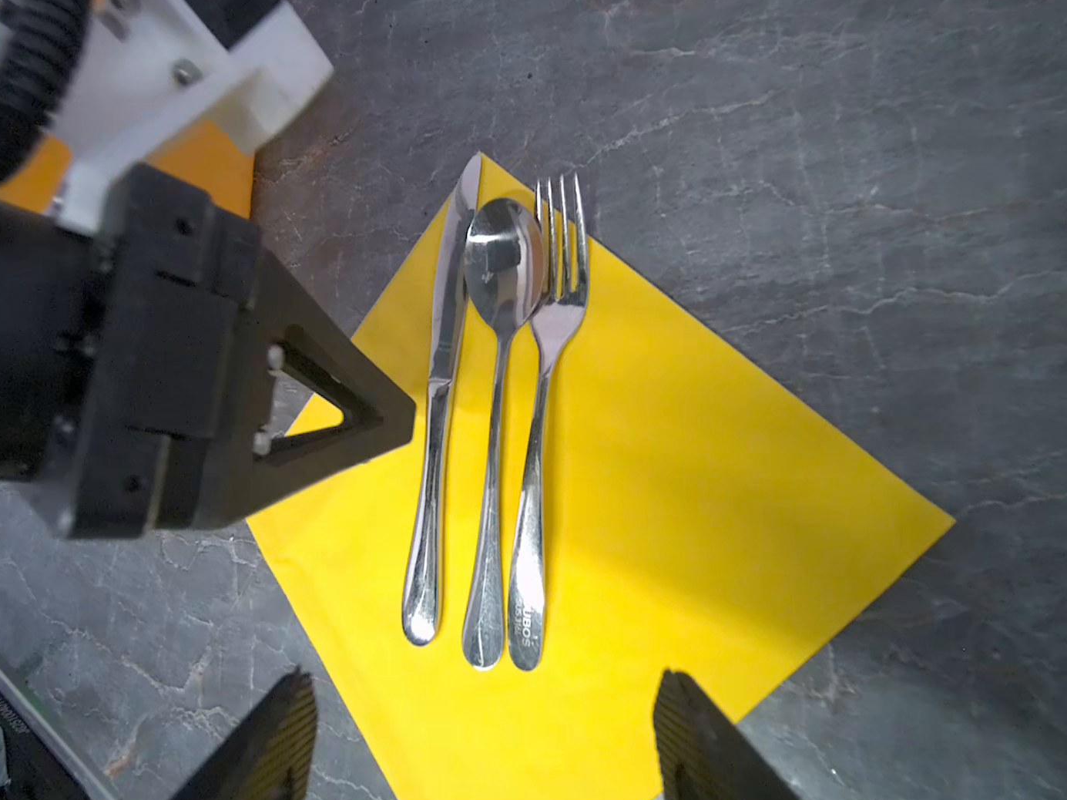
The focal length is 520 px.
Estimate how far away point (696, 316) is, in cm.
17.6
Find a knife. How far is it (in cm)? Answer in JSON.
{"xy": [421, 584], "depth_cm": 20.8}
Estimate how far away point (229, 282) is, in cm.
10.7
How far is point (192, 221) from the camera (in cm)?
10.0
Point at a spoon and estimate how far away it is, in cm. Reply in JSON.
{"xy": [503, 250], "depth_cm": 19.3}
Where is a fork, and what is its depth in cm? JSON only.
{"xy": [565, 301], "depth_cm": 19.5}
